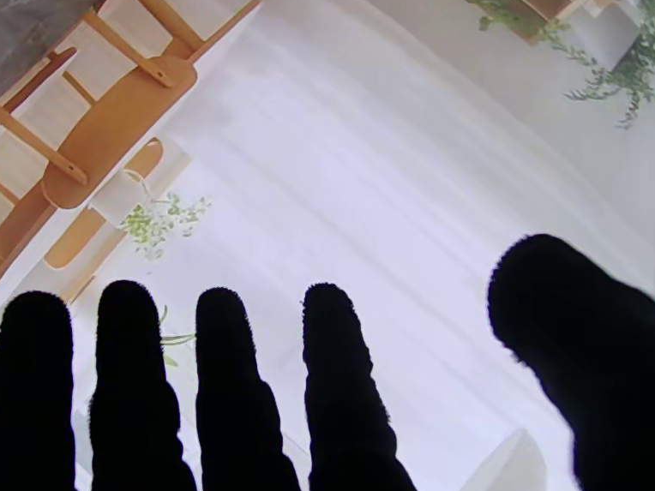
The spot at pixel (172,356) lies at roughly thirty-eight centimetres from the camera.
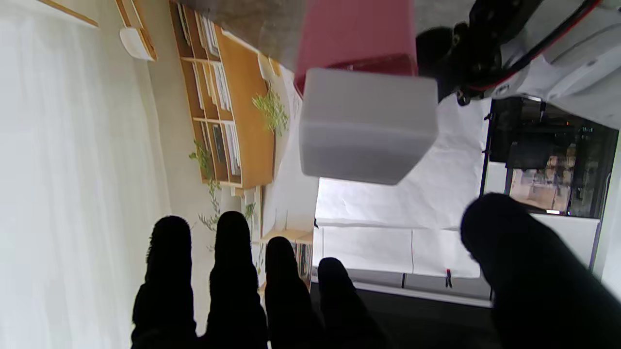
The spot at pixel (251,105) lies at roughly sixty-two centimetres from the camera.
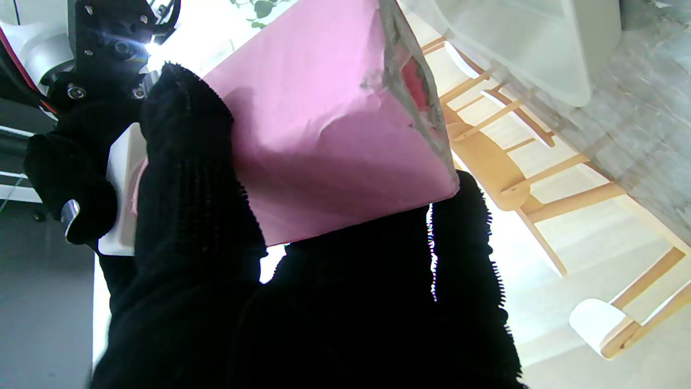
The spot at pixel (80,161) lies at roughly seventeen centimetres from the camera.
